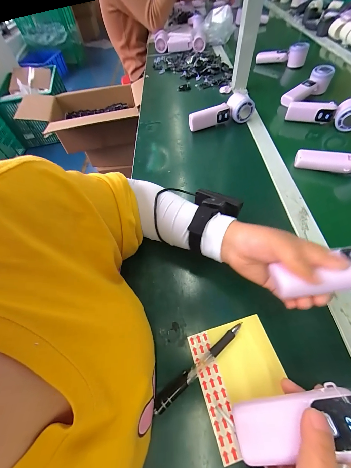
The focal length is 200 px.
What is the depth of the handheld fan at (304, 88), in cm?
57.3
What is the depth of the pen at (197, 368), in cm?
24.3
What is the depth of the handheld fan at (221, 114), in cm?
52.0
